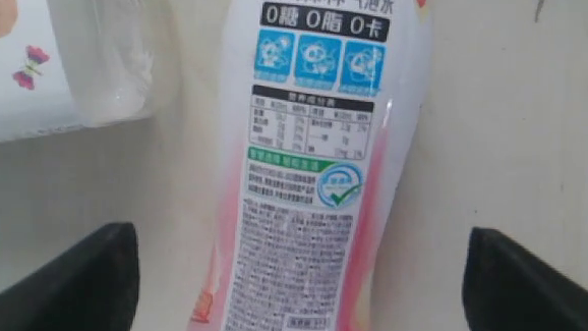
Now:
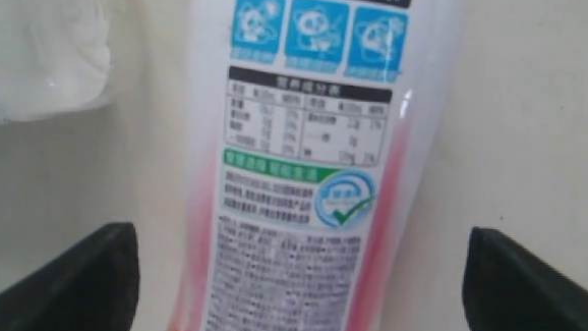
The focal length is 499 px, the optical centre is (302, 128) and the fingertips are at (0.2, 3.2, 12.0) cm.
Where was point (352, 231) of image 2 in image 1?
[346, 210]
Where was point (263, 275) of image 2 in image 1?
[278, 244]
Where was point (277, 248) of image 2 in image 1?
[289, 223]
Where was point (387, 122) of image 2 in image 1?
[370, 126]
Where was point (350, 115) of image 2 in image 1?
[343, 121]
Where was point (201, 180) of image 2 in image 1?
[230, 171]
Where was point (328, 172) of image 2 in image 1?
[326, 164]
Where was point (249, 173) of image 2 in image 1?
[267, 165]
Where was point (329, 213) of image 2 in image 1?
[328, 195]
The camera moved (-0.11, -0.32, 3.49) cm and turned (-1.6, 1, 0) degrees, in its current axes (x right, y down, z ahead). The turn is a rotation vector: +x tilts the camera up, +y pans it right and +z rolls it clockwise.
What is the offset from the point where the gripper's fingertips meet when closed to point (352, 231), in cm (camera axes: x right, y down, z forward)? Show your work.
In image 1: (346, 210)
Lens distortion: small
Without the rotation = (346, 210) rotated by (1.6, -1, 0) degrees = (337, 196)
Parallax in y = 196 - 231 = -35 px
Pixels from centre = 196 - 128 = 68 px
Depth = (focal length * move down - pixels from centre * move ahead) / parallax = (499 * (-0.32) - 68 * 3.49) / (-35) = (-159.68 - 237.32) / (-35) = -397 / (-35) = 11.3 cm
Right of the camera = (x - centre x) * depth / focal length = (352 - 302) * 11.3 / 499 = 1.1 cm
Down from the camera = (y - centre y) * depth / focal length = (231 - 128) * 11.3 / 499 = 2.3 cm
From the fingertips = (right, down, depth) - fingertips = (1.1, 2.3, 11.3) - (0.2, 3.2, 12.0) = (0.9, -0.9, -0.7) cm
If I closed now, would that point be between the fingertips? maybe
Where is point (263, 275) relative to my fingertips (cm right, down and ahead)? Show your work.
In image 1: (278, 244)
Lens distortion: small
Without the rotation = (278, 244) rotated by (1.6, -1, 0) degrees = (269, 230)
Parallax in y = 230 - 275 = -45 px
Pixels from centre = 230 - 128 = 102 px
Depth = (focal length * move down - pixels from centre * move ahead) / parallax = (499 * (-0.32) - 102 * 3.49) / (-45) = (-159.68 - 355.98) / (-45) = -515.66 / (-45) = 11.5 cm
Right of the camera = (x - centre x) * depth / focal length = (263 - 302) * 11.5 / 499 = -0.9 cm
Down from the camera = (y - centre y) * depth / focal length = (275 - 128) * 11.5 / 499 = 3.4 cm
From the fingertips = (right, down, depth) - fingertips = (-0.9, 3.4, 11.5) - (0.2, 3.2, 12.0) = (-1.1, 0.2, -0.5) cm
If I closed now, would that point be between the fingertips? yes
